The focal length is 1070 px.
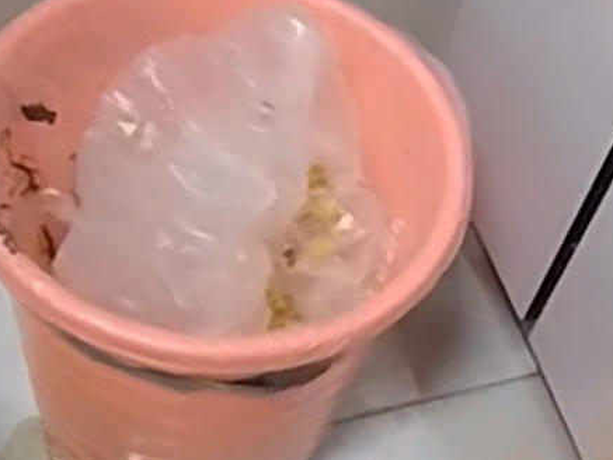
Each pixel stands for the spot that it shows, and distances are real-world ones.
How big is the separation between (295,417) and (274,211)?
0.610 ft

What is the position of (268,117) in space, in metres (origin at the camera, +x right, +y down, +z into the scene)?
(-0.020, -0.060, 0.577)

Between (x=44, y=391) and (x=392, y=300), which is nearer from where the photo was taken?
(x=392, y=300)

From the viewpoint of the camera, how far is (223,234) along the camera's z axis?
0.509 meters

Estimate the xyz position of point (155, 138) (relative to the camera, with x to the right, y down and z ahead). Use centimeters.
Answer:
(-8.6, -5.2, 60.9)

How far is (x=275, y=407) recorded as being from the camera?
68.2cm

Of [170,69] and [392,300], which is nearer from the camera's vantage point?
[392,300]

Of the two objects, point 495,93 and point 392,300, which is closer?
point 392,300

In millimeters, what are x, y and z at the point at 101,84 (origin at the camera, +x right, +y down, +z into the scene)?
(-117, -83, 616)

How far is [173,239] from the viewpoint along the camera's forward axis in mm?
501

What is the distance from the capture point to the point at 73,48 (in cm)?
59.1

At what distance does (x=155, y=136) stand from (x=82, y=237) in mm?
85

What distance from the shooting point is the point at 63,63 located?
23.19 inches

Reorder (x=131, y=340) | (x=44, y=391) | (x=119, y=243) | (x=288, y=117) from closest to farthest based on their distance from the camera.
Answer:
(x=131, y=340) → (x=119, y=243) → (x=288, y=117) → (x=44, y=391)

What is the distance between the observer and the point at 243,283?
52.0 centimetres

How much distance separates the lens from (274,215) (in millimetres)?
552

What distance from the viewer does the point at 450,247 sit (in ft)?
1.762

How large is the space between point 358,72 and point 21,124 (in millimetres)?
201

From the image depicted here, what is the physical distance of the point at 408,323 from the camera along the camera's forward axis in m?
0.819

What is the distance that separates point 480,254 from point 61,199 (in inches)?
12.81

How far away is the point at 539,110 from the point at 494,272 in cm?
13.7

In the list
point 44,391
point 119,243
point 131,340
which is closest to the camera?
point 131,340
